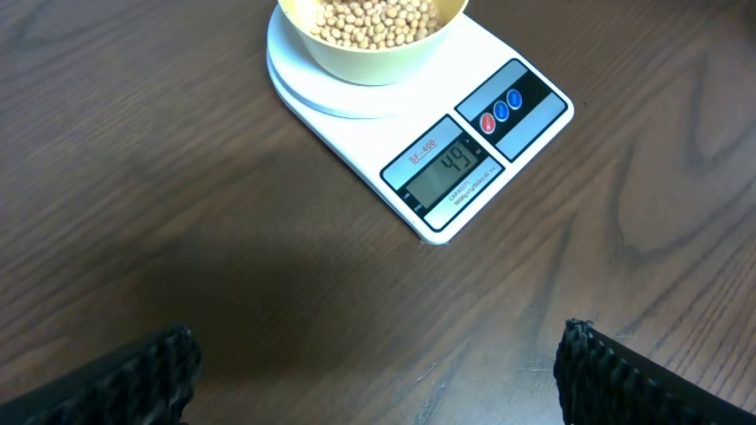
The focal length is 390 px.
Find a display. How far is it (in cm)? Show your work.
Position in the image: (455, 161)
Opposite edges: (432, 163), (452, 184)
Span in the image = sqrt((452 - 432)^2 + (184 - 163)^2) = 29 px
True span ≈ 1.9 cm
Depth = focal length * true span / span in the image = 390 * 1.9 / 29 = 25.6 cm
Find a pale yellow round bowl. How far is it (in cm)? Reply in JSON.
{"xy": [382, 66], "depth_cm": 22.4}
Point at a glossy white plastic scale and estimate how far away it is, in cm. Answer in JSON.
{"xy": [369, 119], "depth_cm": 26.0}
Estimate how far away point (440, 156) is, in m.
0.255
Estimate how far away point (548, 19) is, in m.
0.326
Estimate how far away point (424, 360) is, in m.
0.225
